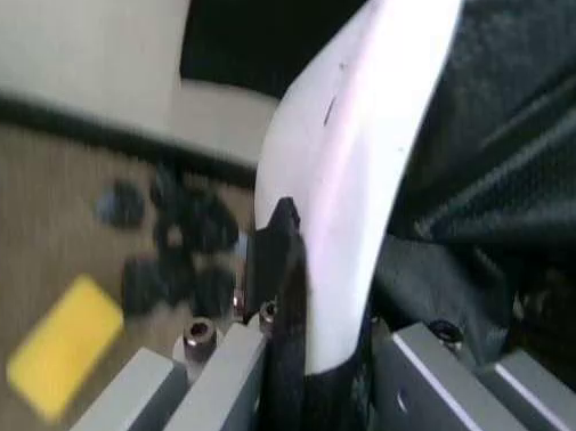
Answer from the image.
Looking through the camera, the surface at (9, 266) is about 16.2 in away.
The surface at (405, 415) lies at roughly 3.3 in from the camera.
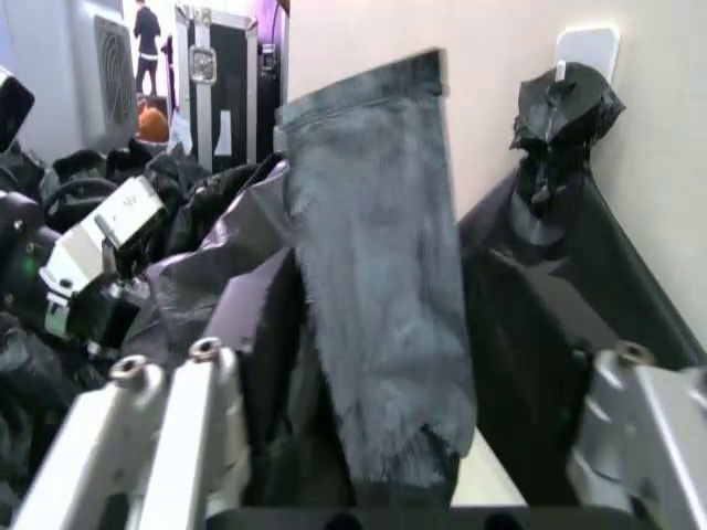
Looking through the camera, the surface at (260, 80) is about 48.7 in away.
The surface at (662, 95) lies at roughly 10.7 in from the camera.
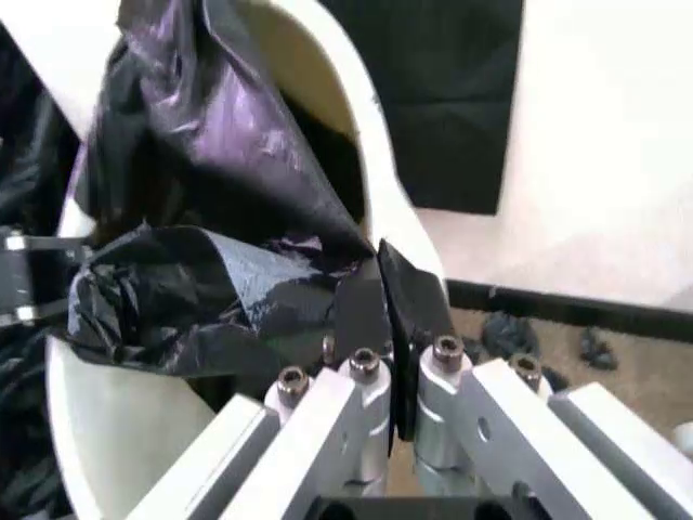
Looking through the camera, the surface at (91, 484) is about 7.8 in away.
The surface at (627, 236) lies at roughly 17.3 in from the camera.
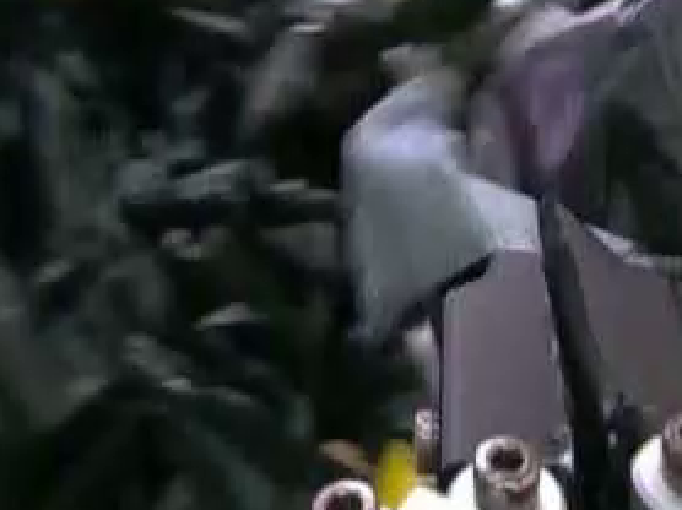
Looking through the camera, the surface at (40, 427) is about 30.1 in away.
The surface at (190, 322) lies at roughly 31.7 in from the camera.
